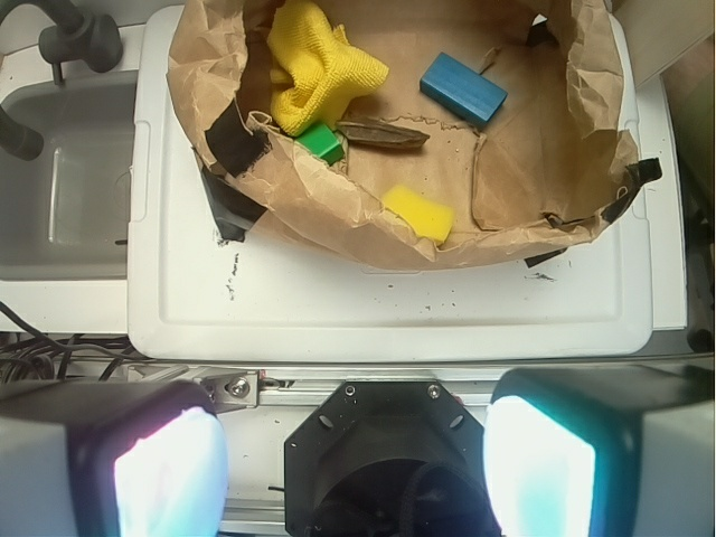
the blue block at <461, 90> how wide
Use centimeters.
Answer: 3cm.
What's the spatial distance between the paper bag at <335, 206> and the blue block at <461, 90>, in centimeters?
Answer: 18cm.
How far is the paper bag at <335, 206> from me, looking through this camera, in centimeters?
Answer: 16cm.
What is the maximum extent of the blue block at <461, 90>, in centimeters?
Answer: 6cm.
